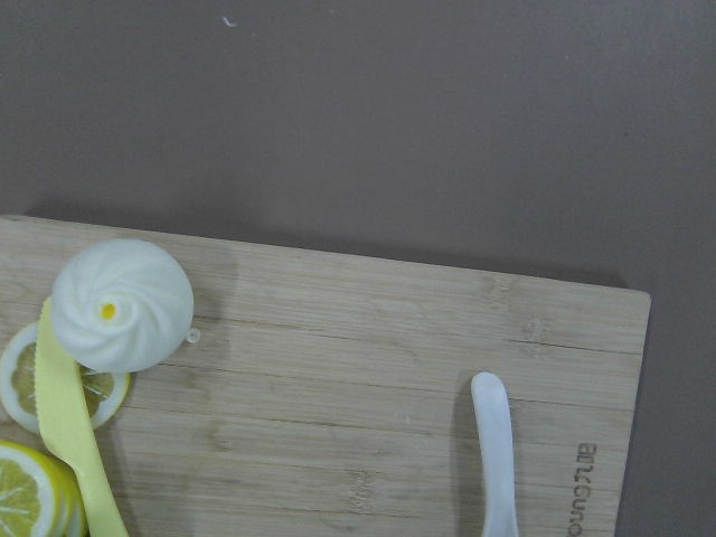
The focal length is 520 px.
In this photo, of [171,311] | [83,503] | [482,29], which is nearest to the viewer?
[171,311]

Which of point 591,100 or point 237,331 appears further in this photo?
point 591,100

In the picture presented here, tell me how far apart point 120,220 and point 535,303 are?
218 mm

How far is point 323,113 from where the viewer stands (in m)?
0.272

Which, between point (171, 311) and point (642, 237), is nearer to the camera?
point (171, 311)

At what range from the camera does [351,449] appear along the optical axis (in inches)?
10.56

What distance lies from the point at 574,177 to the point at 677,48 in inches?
3.71

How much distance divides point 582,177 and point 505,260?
6.3 centimetres

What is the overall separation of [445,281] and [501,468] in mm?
98

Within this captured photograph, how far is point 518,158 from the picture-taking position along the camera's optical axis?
11.19 inches

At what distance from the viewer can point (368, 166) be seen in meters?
0.276

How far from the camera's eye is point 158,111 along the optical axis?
26.3 centimetres

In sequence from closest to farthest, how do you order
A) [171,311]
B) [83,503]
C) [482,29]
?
[171,311], [83,503], [482,29]

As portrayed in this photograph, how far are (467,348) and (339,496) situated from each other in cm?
10.1

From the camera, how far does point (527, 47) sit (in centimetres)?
28.2

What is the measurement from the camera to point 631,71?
0.945ft

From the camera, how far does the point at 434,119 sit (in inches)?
10.95

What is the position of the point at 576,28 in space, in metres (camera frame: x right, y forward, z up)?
(0.119, 0.284, 0.133)

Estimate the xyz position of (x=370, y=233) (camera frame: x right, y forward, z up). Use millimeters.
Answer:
(7, 278, 20)

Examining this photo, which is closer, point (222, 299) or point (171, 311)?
point (171, 311)

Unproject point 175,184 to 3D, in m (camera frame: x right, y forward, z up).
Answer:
(-0.093, 0.264, 0.044)

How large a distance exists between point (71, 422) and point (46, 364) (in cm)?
2.9

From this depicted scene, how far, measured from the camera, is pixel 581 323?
0.917ft
